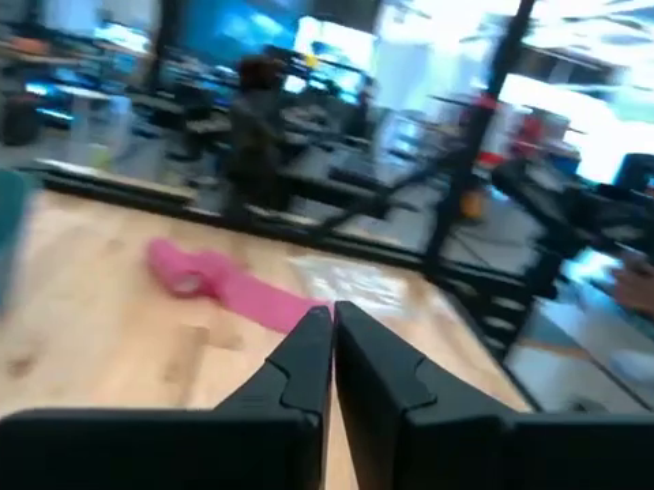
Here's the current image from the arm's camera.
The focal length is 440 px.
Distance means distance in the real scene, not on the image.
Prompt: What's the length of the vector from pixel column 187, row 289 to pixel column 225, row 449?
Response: 19.8 inches.

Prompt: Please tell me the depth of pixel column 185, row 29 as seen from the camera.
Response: 41.1 inches.

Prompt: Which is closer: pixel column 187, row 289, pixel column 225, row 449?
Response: Pixel column 225, row 449.

